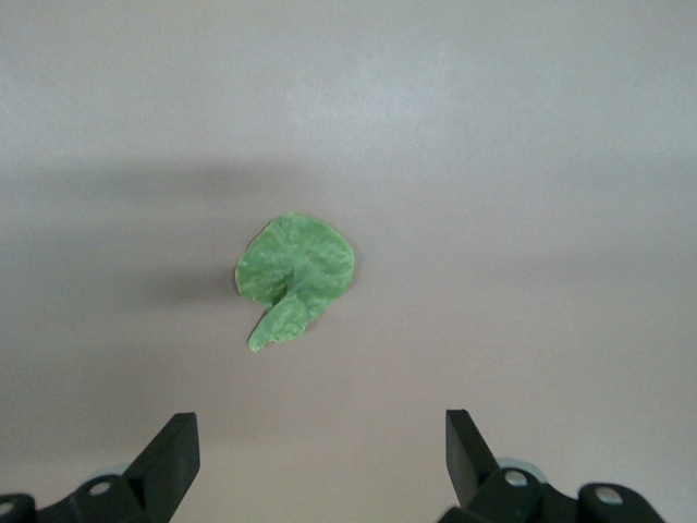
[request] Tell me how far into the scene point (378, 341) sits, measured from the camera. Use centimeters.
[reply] 45.1 cm
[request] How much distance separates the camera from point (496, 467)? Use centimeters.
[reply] 11.3 cm
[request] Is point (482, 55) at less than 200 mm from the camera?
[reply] no
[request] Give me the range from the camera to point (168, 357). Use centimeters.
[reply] 43.1 cm
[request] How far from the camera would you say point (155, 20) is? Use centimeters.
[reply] 34.8 cm
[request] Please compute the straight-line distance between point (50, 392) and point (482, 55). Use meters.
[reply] 0.538 m
